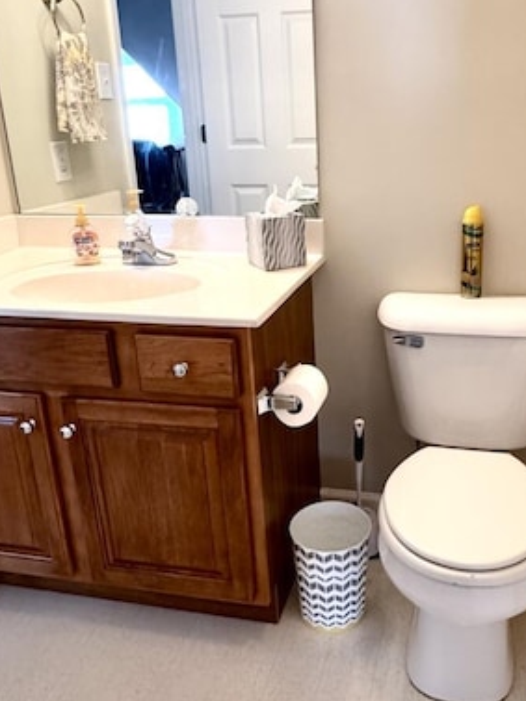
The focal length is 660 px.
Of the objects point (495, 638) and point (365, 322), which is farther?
point (365, 322)

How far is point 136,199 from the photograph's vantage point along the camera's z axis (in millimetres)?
1924

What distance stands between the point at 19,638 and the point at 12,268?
3.12 feet

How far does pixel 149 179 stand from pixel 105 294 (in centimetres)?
36

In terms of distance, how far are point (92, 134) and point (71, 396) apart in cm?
81

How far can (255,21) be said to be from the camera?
1646 millimetres

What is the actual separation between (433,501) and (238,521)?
0.45m

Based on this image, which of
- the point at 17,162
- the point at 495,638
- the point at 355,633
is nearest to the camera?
the point at 495,638

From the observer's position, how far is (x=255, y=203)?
1.81 meters

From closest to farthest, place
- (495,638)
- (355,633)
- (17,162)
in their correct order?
(495,638)
(355,633)
(17,162)

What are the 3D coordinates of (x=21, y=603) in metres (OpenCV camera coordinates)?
(-0.63, 0.67, 1.92)

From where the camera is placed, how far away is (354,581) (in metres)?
1.64

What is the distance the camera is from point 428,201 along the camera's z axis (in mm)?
1672

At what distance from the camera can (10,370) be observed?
1.60m

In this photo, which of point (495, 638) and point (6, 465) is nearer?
point (495, 638)

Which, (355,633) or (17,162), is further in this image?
(17,162)

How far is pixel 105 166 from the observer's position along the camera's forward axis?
194cm

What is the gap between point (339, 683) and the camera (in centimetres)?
155

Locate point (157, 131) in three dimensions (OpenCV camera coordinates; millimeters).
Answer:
(-283, -615, 1836)

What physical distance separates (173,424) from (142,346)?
19 centimetres

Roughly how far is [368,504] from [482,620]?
2.66 feet

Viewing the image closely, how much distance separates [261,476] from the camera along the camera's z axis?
150 cm

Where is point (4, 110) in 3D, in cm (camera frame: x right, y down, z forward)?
(-72, -69, 194)
